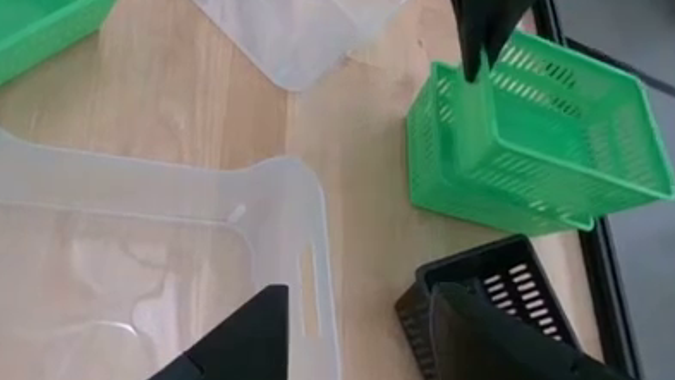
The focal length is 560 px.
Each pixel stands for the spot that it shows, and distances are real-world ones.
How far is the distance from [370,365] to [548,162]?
172 millimetres

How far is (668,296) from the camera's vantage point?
6.469 feet

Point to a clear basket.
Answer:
[97,275]

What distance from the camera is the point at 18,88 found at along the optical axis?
1.061 ft

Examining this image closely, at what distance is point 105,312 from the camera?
0.964 ft

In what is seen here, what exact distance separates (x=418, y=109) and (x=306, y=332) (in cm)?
20.3

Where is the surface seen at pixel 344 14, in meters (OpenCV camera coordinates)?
(0.005, -0.153, 0.491)

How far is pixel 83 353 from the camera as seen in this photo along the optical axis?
28.0cm

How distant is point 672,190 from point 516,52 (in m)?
0.148

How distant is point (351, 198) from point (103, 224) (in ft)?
0.571

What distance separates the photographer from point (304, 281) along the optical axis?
0.354 m

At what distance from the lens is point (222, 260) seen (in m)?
0.339

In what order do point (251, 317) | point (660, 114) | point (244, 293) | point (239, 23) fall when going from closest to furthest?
point (251, 317) → point (244, 293) → point (239, 23) → point (660, 114)

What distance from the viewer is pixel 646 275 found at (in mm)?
1961

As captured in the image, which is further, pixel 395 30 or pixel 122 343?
pixel 395 30

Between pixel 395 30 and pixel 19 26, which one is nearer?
pixel 19 26

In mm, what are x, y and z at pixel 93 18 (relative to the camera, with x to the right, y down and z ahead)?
(-150, -105, 335)

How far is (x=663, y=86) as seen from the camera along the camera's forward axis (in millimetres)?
2612
